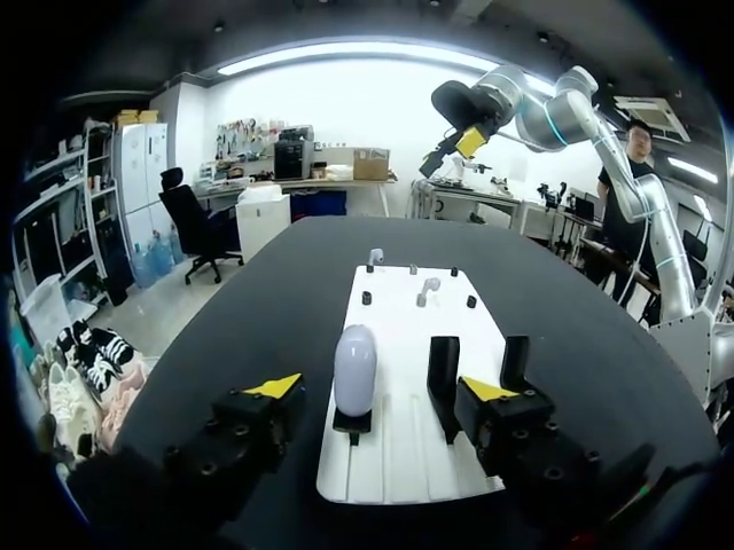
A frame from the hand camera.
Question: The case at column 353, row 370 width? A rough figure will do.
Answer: 2 centimetres

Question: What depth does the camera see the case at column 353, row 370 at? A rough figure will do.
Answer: 12 centimetres

